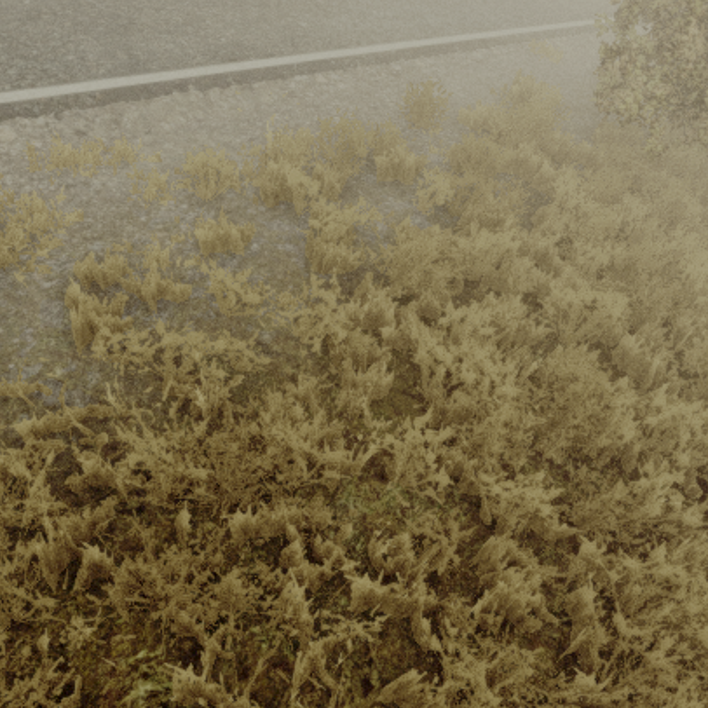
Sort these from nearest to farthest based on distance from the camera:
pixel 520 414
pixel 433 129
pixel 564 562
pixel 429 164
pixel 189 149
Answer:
pixel 564 562 < pixel 520 414 < pixel 189 149 < pixel 429 164 < pixel 433 129

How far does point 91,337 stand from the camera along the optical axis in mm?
4041

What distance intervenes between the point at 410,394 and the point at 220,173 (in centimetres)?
273

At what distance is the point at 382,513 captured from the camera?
374 centimetres

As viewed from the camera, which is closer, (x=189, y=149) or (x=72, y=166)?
(x=72, y=166)

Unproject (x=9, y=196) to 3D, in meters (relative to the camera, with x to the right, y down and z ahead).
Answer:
(-2.89, -1.34, 4.75)

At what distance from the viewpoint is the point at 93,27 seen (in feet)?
22.6

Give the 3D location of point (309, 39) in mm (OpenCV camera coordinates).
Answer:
(-649, -4656, 8000)

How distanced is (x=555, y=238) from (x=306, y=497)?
373 cm

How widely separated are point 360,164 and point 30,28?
427cm

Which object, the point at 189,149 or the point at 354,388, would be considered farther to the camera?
the point at 189,149

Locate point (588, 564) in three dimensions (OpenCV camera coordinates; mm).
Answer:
(1517, 1345, 3621)

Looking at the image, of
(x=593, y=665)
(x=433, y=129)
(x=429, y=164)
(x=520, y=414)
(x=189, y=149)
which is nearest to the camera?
(x=593, y=665)

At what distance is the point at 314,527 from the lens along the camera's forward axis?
343 centimetres

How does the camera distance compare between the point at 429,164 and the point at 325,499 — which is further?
the point at 429,164

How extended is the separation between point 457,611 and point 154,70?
6552 millimetres

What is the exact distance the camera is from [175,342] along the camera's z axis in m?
3.61

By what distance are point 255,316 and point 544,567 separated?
109 inches

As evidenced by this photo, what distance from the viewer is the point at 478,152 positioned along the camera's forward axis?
592cm

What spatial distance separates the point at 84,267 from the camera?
4.23 meters

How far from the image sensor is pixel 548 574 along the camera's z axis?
3.39m

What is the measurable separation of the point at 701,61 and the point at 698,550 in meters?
5.67

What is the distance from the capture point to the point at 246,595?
10.8 feet
